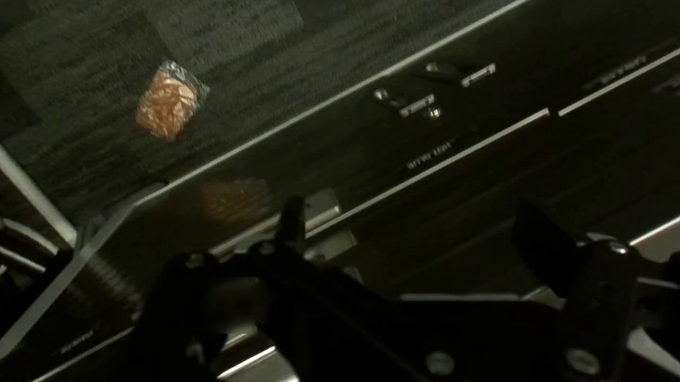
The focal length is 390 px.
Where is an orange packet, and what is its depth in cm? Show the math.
Position in the image: (169, 103)
Endpoints: (149, 131), (190, 72)
Size in the image = sqrt((190 - 149)^2 + (131 - 72)^2) = 72 px
Physical size: about 19.2 cm
Depth = focal length * physical size / size in the image = 390 * 19.2 / 72 = 104.0 cm
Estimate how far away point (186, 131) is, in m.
1.05
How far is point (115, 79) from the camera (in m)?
0.98
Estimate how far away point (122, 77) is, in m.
0.98
